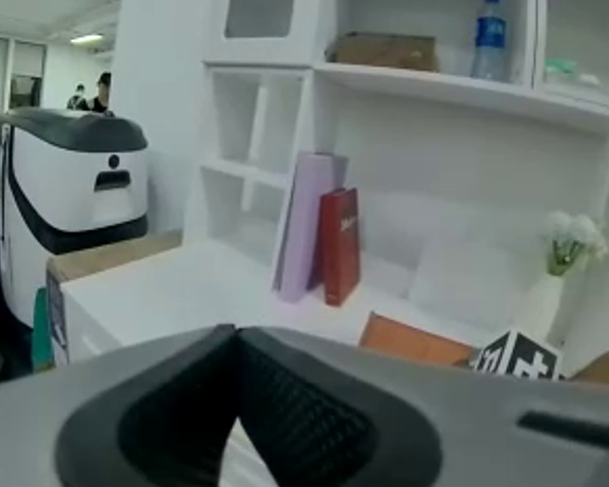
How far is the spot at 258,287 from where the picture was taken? approximately 0.738 metres
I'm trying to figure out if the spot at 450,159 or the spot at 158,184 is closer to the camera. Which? the spot at 450,159
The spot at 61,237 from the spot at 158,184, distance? approximately 0.518 metres
